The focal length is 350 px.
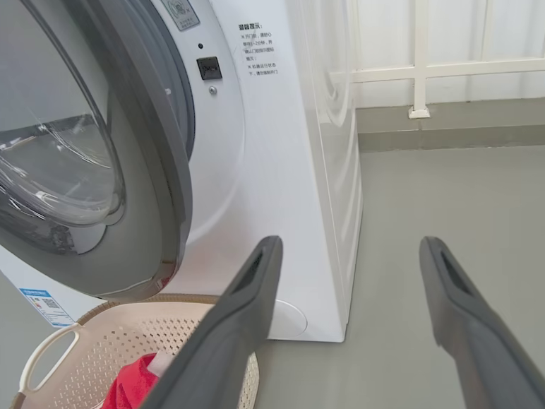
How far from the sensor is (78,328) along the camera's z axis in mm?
594

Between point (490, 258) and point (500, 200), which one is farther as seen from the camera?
point (500, 200)

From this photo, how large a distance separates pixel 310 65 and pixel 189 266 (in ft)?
1.12

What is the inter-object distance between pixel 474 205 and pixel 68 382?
923 mm

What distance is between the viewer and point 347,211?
63.8 cm

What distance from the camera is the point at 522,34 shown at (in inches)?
42.33

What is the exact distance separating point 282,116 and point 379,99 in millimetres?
1089

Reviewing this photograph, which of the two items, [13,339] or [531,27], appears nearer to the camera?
[13,339]

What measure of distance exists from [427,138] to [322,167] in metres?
0.87

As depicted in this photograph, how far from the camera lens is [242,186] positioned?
0.44 meters

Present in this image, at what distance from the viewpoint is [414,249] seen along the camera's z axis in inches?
29.85

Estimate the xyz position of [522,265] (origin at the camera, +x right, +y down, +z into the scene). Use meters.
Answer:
(0.521, 0.129, 0.638)

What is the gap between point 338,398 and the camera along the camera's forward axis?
522 mm

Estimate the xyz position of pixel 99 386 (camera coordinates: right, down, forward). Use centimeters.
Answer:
(-28.4, 30.3, 61.3)

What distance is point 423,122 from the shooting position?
3.880ft

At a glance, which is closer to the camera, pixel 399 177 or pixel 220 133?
pixel 220 133

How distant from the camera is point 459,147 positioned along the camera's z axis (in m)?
1.12
